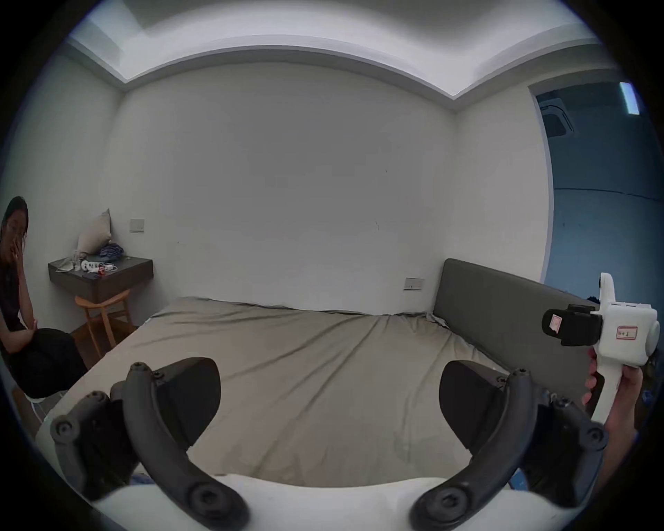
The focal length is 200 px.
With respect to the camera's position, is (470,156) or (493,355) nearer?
(493,355)

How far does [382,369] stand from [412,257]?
907 mm

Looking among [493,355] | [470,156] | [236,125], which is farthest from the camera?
[470,156]

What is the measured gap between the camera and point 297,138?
1.108 meters

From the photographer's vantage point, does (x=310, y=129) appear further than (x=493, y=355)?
Yes

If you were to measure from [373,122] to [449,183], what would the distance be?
2.556ft

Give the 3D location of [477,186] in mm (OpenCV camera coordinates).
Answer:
(1094, -603, 1143)

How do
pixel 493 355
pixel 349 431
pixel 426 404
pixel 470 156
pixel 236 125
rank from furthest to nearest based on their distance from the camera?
pixel 470 156 → pixel 236 125 → pixel 493 355 → pixel 426 404 → pixel 349 431

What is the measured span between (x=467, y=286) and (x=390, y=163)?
1.025 metres

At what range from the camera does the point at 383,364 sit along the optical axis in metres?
0.828

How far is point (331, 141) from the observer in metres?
1.150

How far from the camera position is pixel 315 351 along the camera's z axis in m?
0.878

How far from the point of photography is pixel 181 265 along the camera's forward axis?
1131 millimetres

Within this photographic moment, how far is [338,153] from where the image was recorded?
1.174 m

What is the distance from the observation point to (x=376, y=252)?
1355 mm

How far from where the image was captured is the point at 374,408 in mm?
563

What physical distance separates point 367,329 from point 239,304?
86.5cm

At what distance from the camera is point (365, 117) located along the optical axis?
1.147 metres

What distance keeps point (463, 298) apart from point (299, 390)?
121.7 centimetres

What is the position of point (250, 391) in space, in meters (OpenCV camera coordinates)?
(-0.284, 0.437, 0.559)

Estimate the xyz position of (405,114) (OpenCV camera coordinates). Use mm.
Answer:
(578, -1201, 1183)

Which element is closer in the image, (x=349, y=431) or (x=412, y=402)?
(x=349, y=431)

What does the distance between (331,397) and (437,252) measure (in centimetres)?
133.2
